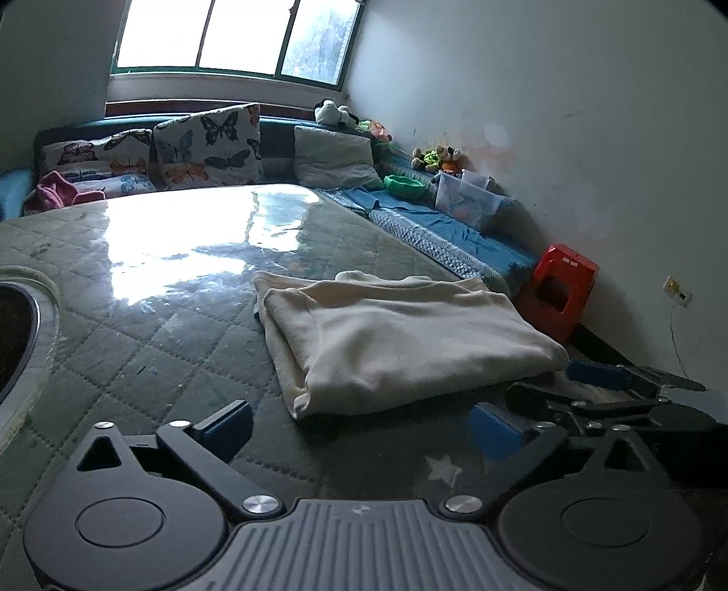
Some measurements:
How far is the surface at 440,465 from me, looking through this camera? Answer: Approximately 195 millimetres.
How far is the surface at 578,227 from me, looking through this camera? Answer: Approximately 1683 millimetres.
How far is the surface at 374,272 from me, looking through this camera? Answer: Approximately 427 millimetres.
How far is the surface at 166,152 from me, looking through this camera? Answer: Approximately 1467 millimetres.
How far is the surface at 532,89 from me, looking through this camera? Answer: Approximately 1669 millimetres.
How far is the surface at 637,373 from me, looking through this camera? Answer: Approximately 189 millimetres.
